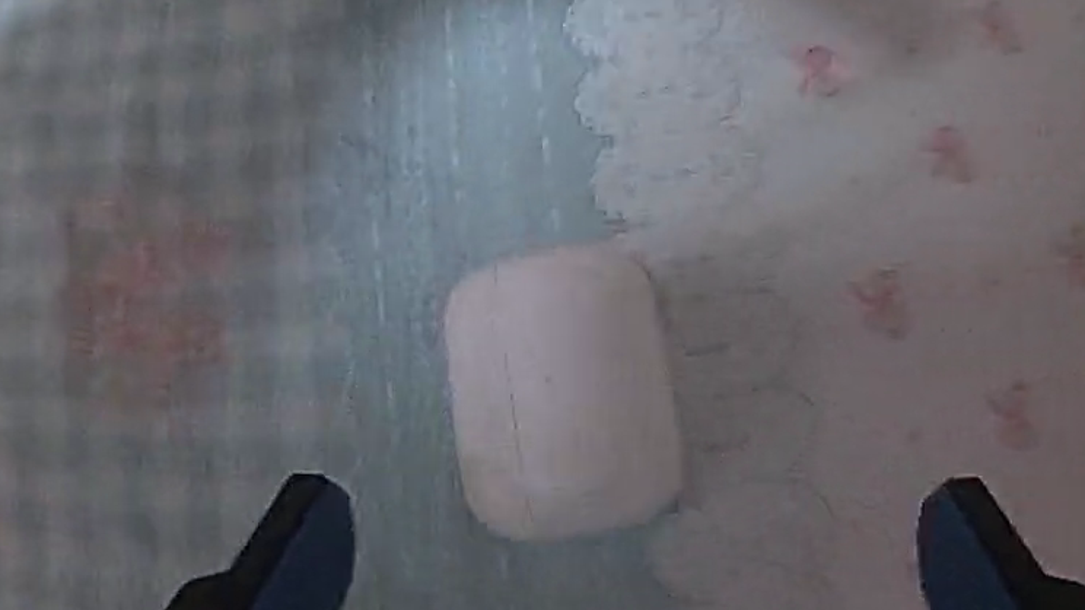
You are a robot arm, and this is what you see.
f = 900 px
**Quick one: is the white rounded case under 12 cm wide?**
yes

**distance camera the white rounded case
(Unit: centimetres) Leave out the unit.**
18.2

